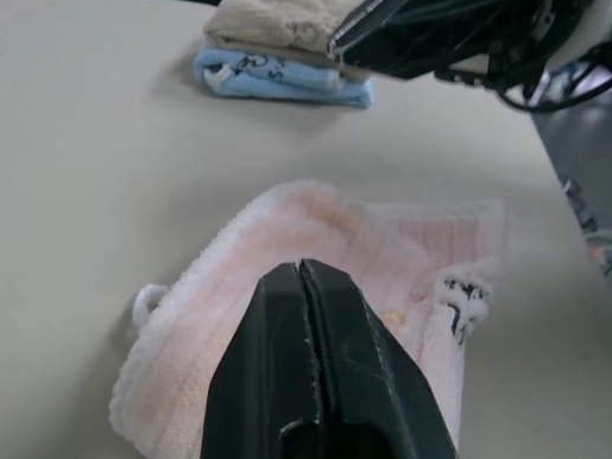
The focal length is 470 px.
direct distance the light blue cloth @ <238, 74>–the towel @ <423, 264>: 28.3 cm
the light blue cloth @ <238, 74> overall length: 16.7 cm
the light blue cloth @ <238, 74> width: 3.4 cm
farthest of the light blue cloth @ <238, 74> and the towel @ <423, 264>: The light blue cloth
